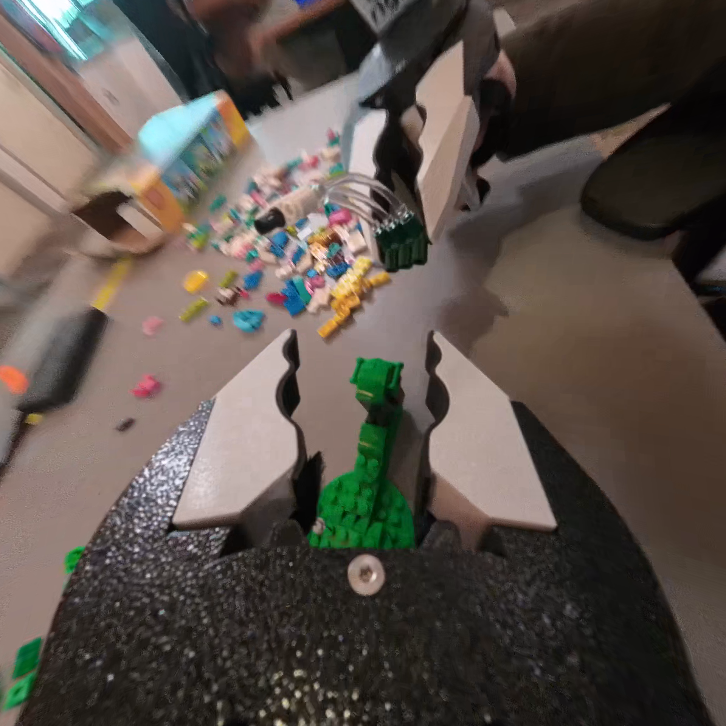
the camera and point [266, 322] less than 0.7 m apart?
A. Yes B. No
A.

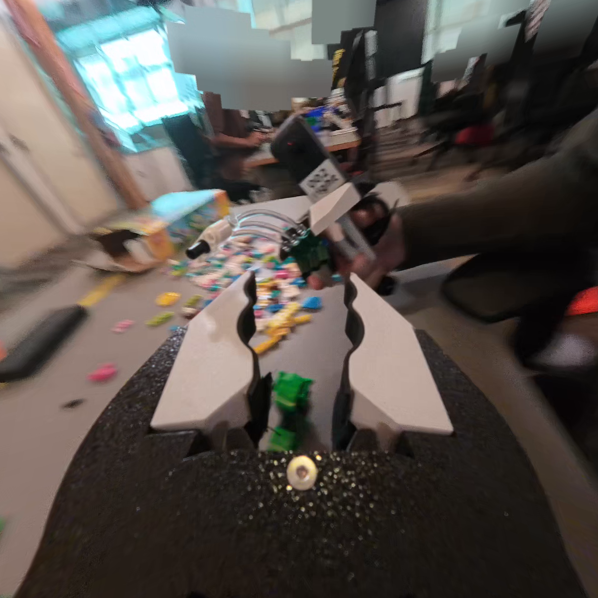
the camera and point [492, 277] less than 0.4 m apart?
A. No B. Yes
B.

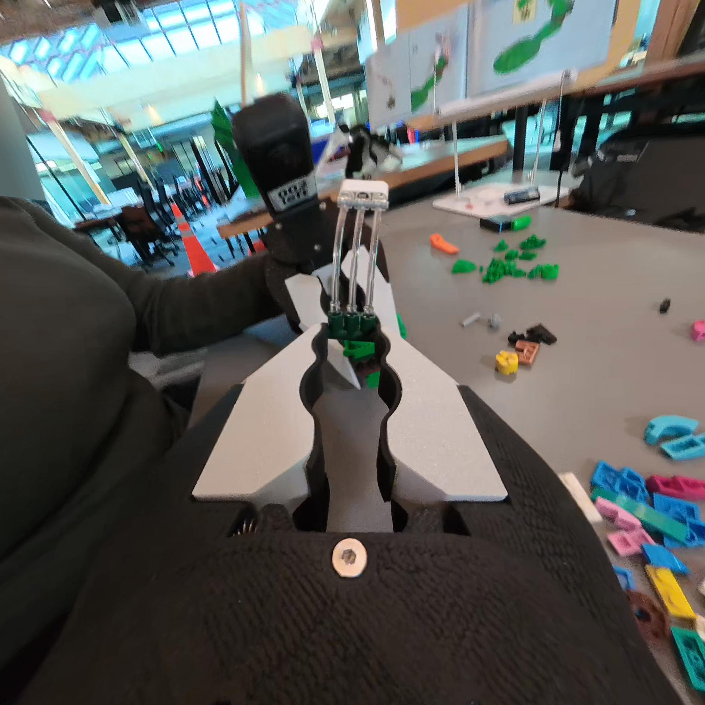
the camera and point [18, 412] less than 0.1 m apart?
A. Yes B. No
B.

